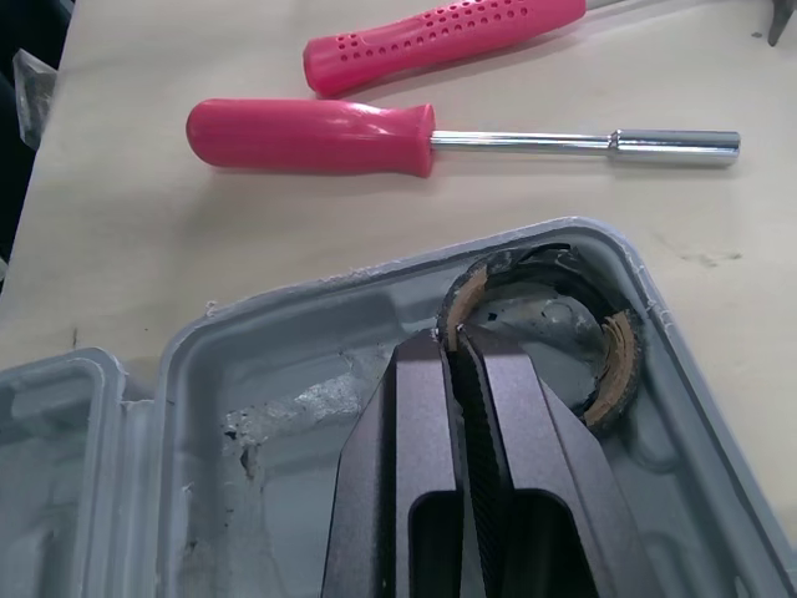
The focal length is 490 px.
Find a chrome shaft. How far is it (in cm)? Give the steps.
Location: (699, 148)
Edges: (432, 144), (738, 149)
Apparent span = sqrt((738 - 432)^2 + (149 - 144)^2) = 306 px
Actual span: about 9.4 cm
Depth = focal length * actual span / apparent span = 490 * 9.4 / 306 = 15.1 cm
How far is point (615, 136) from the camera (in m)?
0.16
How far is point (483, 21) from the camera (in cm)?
18.4
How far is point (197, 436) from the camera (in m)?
0.12
